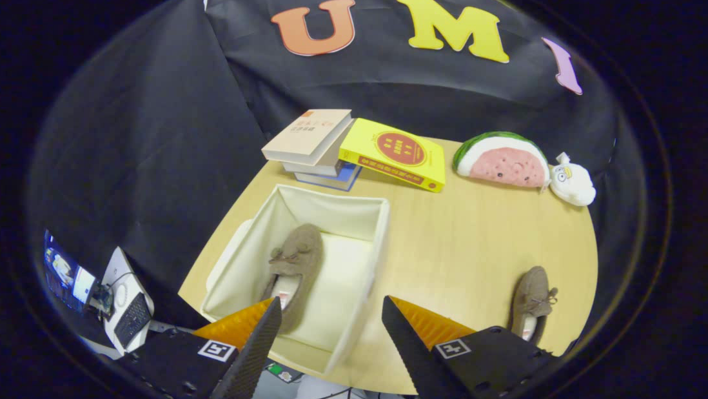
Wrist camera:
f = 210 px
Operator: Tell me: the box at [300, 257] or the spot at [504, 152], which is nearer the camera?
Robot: box at [300, 257]
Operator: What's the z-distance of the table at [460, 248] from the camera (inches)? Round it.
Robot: 15
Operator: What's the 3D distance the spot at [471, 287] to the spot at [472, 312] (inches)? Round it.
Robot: 2
